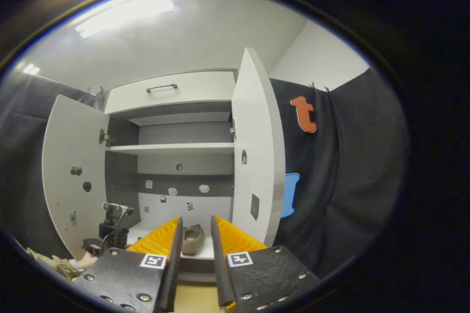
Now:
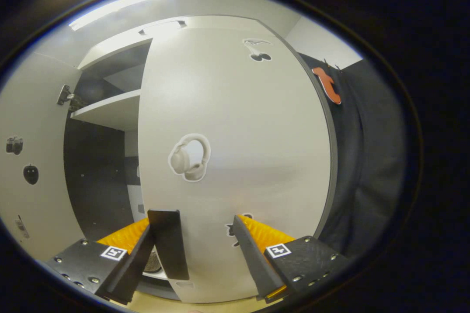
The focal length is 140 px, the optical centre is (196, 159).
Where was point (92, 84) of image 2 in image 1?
[116, 124]
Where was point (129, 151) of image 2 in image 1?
[140, 169]
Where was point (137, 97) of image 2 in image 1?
[151, 146]
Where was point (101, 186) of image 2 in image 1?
[122, 193]
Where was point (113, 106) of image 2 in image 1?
[135, 148]
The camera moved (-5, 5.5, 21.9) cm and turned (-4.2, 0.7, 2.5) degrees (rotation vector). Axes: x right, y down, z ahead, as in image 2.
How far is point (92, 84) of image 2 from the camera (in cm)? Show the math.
In image 1: (116, 124)
Lens distortion: too large to triangulate
Estimated depth ≈ 25.5 cm
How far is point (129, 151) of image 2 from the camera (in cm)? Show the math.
In image 1: (140, 169)
Lens distortion: too large to triangulate
Estimated depth ≈ 48.9 cm
